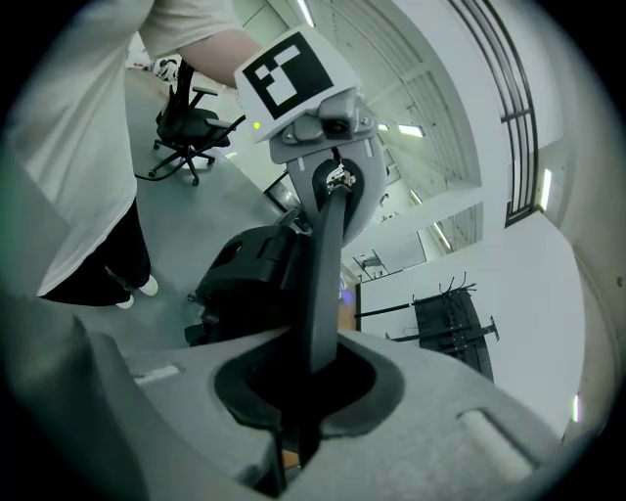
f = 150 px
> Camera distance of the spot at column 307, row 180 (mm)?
134
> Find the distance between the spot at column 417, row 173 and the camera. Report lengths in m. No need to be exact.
3.76
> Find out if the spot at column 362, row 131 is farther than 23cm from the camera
no
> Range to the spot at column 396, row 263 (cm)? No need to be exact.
279
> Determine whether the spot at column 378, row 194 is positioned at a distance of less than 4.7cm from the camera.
no
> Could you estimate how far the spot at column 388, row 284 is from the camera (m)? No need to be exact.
2.28
